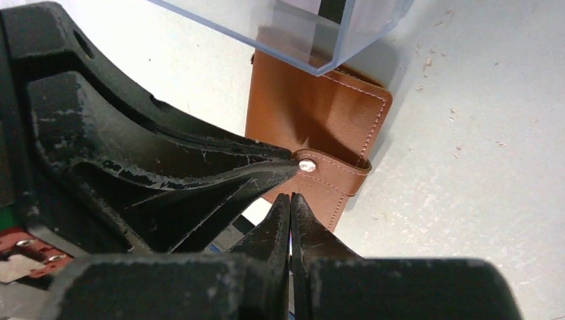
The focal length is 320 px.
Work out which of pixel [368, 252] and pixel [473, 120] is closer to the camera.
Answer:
pixel [473, 120]
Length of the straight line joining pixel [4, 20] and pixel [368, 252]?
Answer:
20.7 cm
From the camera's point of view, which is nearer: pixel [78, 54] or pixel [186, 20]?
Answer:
pixel [78, 54]
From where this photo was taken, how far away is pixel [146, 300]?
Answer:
3.2 cm
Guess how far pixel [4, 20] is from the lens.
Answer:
7.6 cm
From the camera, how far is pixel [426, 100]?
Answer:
14.2 cm
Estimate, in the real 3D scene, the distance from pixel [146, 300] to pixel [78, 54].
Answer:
6.8 cm
